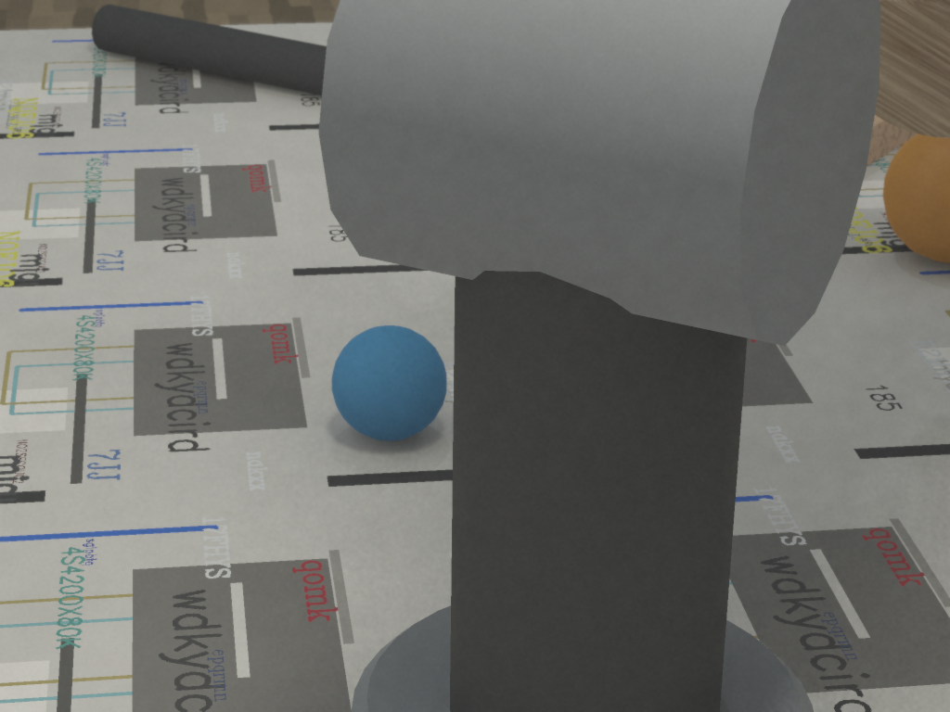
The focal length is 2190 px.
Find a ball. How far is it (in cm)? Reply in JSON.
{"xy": [389, 383], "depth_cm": 73.6}
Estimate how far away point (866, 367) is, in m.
0.821
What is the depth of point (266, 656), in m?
0.634
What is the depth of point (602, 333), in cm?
47.6
